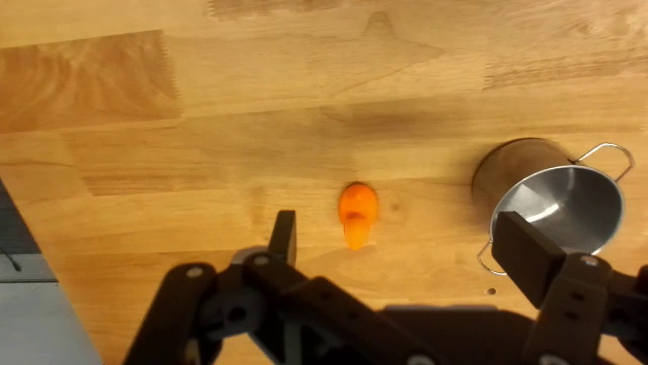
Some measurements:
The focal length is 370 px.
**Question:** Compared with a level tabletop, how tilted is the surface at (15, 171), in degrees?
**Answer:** 0°.

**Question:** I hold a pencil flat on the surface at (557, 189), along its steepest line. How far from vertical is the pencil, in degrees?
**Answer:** 87°.

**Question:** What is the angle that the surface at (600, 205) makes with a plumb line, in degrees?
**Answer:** 7°.

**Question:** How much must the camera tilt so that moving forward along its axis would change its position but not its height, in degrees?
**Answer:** 62°.

